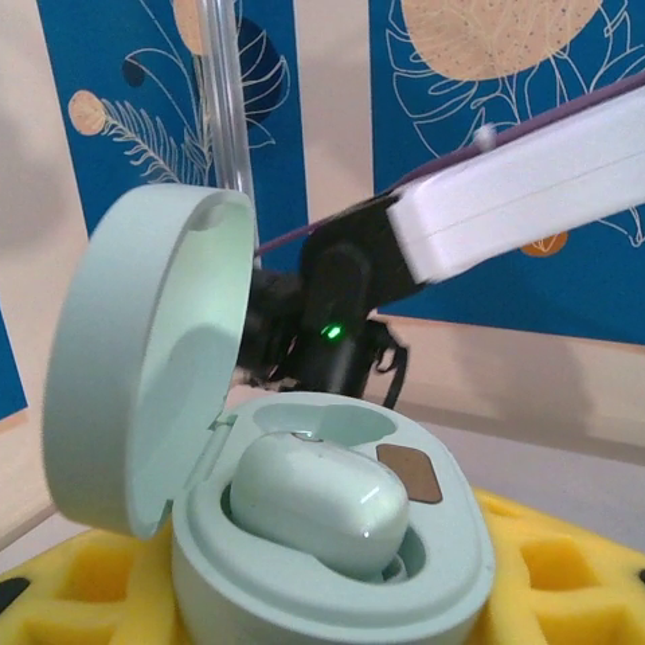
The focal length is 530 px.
> Is the charging case @ (x=152, y=301) found to the left or right of the seated earbud in this wrist-cam image?
left
> To reach the seated earbud, which vertical direction in the picture must the lid travel?
down
> Horizontal direction for moving the lid to the seated earbud? (left/right)
right
